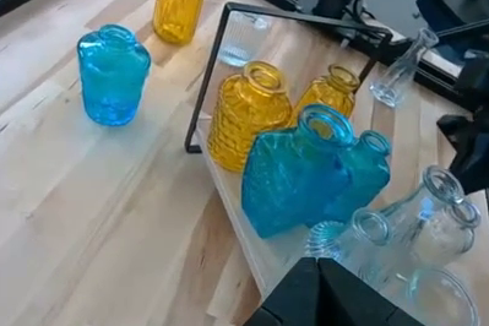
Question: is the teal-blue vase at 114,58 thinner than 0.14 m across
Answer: yes

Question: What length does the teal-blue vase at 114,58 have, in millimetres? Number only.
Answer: 102

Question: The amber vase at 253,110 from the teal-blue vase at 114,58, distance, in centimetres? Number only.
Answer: 15.1

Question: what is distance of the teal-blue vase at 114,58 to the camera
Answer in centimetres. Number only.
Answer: 38.4

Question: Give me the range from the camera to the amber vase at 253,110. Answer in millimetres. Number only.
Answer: 359

